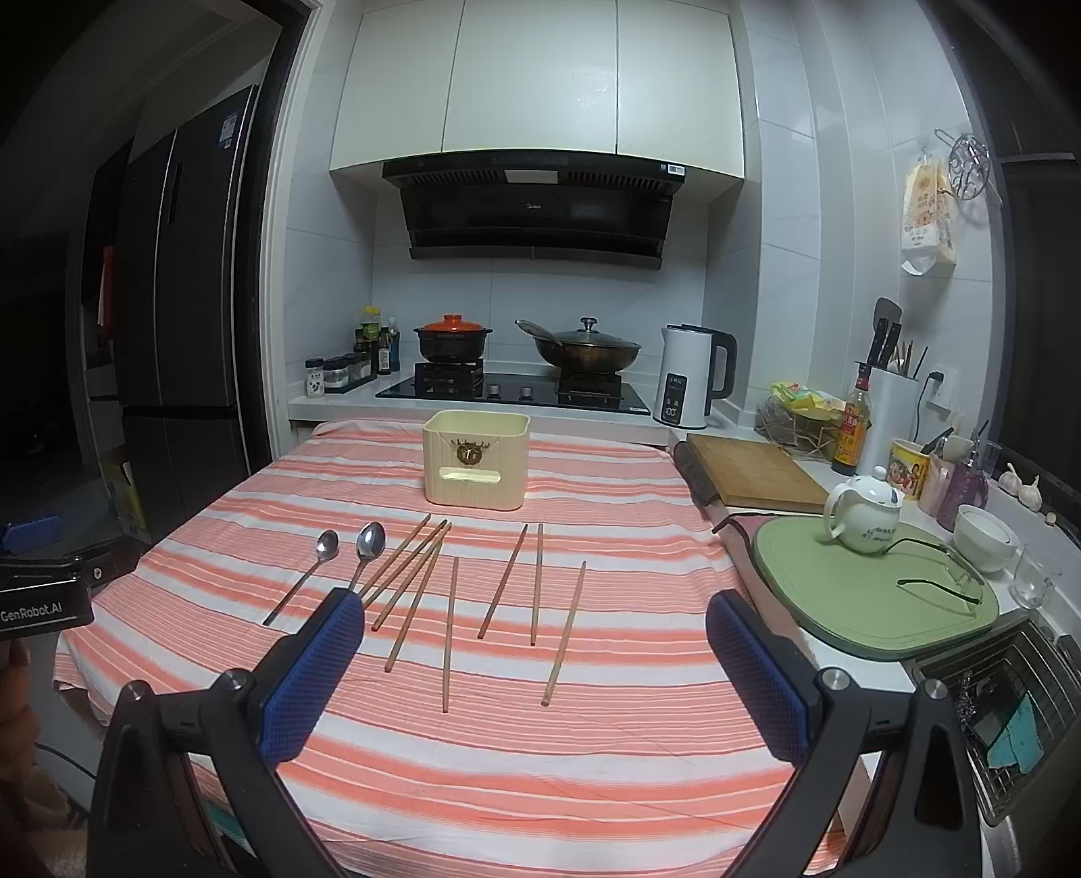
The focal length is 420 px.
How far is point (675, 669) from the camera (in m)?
0.354
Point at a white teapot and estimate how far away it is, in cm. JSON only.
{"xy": [861, 513], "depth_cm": 39.2}
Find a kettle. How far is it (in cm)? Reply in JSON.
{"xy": [688, 364], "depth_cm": 88.8}
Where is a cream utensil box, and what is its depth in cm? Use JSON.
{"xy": [474, 452], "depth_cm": 61.5}
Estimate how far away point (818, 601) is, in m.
0.332
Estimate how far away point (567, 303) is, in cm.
140.0
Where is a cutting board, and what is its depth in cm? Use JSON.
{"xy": [748, 473], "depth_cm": 63.2}
